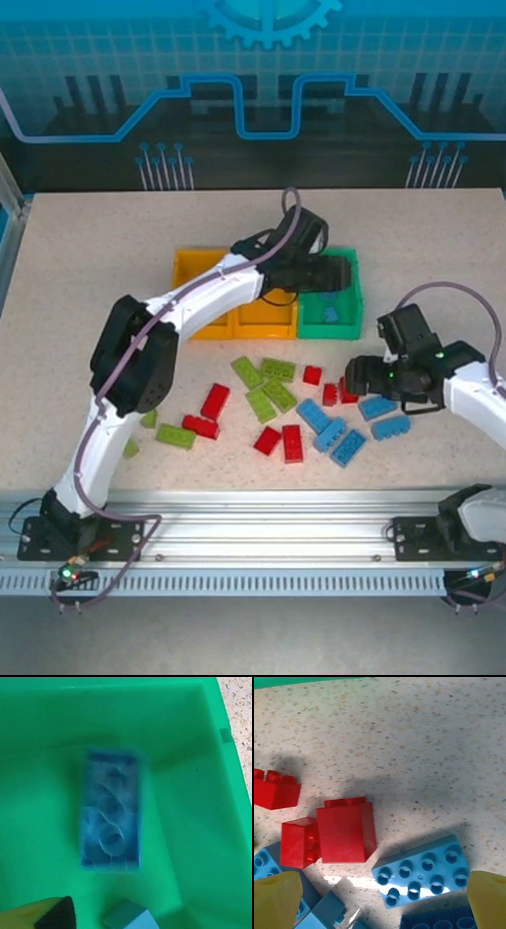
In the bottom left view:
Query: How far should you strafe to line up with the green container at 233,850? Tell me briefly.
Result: From here, 0.028 metres right.
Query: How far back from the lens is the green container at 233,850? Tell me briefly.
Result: Close to 0.145 metres.
